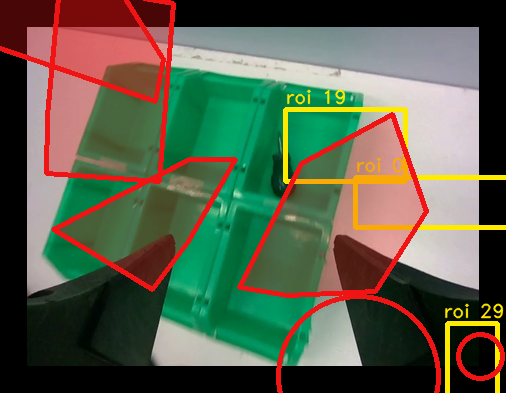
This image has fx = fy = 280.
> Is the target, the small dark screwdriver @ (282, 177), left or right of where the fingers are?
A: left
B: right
B
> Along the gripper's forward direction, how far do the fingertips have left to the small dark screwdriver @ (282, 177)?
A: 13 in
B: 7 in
B
